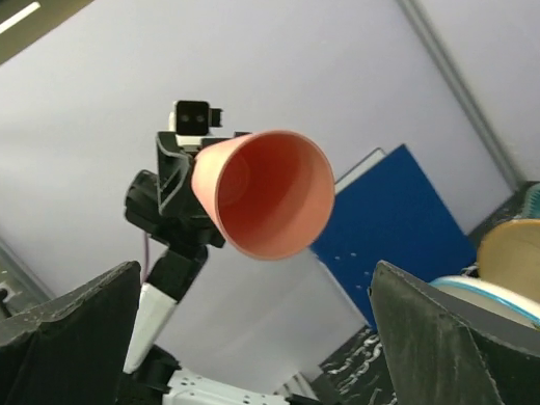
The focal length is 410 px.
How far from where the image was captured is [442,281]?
0.264 metres

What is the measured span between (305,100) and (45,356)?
0.886m

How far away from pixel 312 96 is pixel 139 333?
0.617 m

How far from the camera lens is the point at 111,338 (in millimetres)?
116

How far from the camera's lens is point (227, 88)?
0.876 metres

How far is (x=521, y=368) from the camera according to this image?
6.4 centimetres

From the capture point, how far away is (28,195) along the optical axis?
0.797 meters

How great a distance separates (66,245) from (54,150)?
19.6 centimetres

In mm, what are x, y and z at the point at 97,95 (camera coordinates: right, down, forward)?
(-351, -218, 815)

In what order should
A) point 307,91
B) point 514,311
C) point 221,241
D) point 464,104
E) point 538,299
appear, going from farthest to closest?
point 464,104, point 307,91, point 221,241, point 538,299, point 514,311

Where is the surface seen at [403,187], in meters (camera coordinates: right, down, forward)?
(0.278, -0.031, 0.858)

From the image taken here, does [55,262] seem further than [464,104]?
No

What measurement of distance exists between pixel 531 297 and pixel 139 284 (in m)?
0.309

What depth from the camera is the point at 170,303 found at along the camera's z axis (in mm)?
550

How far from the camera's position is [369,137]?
95.9cm

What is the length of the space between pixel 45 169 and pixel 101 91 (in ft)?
0.635

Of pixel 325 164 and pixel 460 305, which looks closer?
pixel 460 305

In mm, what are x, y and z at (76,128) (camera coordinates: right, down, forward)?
(-392, -150, 810)

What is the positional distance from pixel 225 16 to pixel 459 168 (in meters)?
0.661

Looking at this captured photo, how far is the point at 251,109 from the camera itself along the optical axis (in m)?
0.891

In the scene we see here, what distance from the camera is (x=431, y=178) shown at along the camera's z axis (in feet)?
3.292

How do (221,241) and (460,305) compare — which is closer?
(460,305)

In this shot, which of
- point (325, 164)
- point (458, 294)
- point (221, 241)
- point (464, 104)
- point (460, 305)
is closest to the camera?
point (460, 305)
